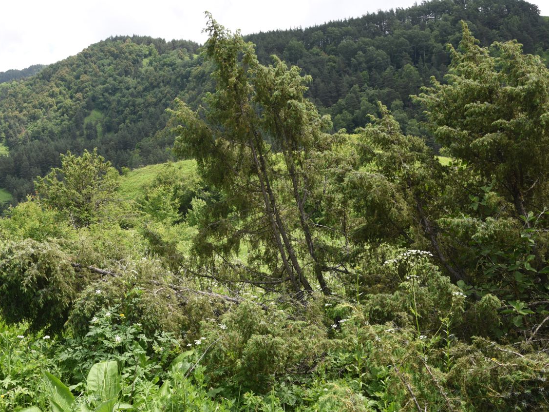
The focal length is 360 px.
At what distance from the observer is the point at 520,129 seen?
4.80 meters

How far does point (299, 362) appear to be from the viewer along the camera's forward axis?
4136 mm

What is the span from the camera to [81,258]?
5318 millimetres

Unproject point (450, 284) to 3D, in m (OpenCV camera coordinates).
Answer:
(1.99, 0.89, 4.18)

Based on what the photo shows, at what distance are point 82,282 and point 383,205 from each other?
14.9 feet

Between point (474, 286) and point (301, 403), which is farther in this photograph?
point (474, 286)

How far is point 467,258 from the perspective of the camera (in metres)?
5.48

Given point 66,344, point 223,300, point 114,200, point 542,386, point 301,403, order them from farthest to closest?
point 114,200
point 223,300
point 66,344
point 301,403
point 542,386

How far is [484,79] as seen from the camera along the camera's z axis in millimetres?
5646

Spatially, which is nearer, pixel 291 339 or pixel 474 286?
pixel 291 339

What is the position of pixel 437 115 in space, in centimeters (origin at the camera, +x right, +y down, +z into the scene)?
(277, -154, 631)

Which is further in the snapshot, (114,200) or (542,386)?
(114,200)

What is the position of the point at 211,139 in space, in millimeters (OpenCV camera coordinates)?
(-1197, -1246, 6811)

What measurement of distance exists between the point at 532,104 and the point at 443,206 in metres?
1.82

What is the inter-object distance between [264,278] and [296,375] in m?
3.54

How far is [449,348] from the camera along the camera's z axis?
3648 millimetres

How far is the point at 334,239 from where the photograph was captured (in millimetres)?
7313

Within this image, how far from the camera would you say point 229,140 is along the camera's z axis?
6.97m

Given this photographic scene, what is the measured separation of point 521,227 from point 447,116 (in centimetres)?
237

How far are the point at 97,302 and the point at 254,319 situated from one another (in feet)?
6.58

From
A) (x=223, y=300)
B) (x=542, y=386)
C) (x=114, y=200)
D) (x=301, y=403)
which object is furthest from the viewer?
(x=114, y=200)

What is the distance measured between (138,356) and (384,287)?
3.72 meters

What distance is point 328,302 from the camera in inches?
229
